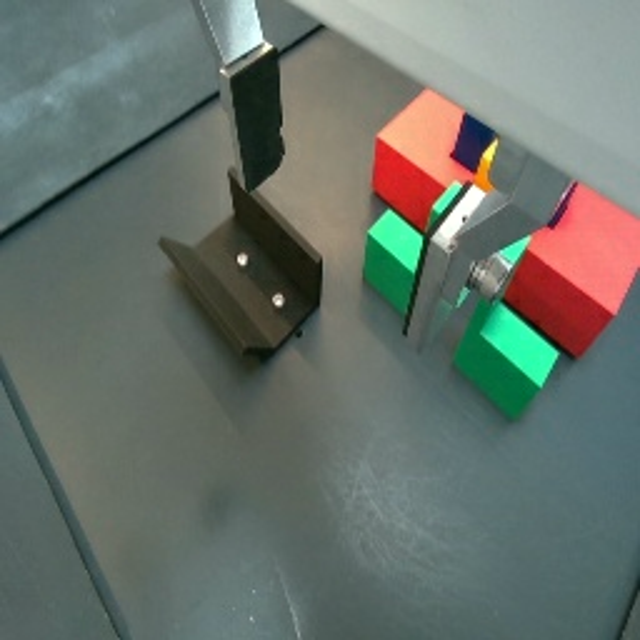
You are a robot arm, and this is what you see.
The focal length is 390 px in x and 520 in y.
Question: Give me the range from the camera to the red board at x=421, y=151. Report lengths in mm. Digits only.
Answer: 368

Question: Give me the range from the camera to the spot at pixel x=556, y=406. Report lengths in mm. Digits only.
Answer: 316

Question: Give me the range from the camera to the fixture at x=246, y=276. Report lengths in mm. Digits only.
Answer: 364

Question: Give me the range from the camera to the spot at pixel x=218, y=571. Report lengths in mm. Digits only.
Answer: 264

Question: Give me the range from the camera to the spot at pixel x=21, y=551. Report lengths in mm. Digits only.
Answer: 237

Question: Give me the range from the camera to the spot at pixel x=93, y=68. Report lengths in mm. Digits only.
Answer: 426

